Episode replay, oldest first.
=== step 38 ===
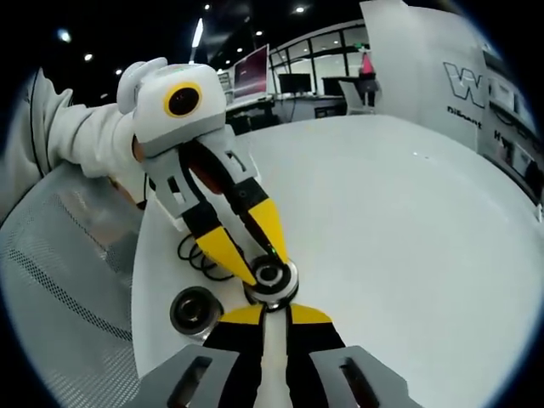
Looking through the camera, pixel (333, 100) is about 66.7 inches away.
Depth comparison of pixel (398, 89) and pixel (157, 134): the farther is pixel (398, 89).
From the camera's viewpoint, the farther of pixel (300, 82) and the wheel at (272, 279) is pixel (300, 82).
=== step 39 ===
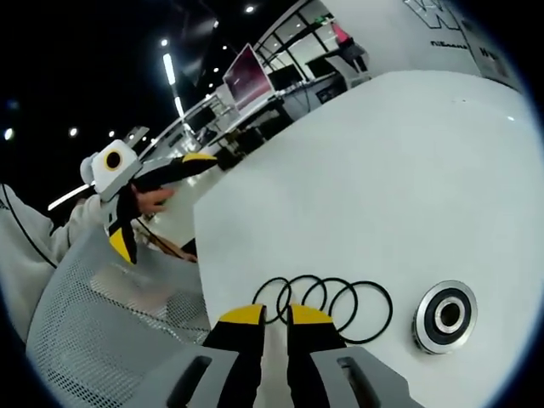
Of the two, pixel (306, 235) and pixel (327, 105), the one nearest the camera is pixel (306, 235).
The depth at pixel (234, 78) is 24.3 inches.
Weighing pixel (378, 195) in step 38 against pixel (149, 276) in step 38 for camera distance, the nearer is pixel (149, 276) in step 38.
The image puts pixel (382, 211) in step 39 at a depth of 5.5 inches.
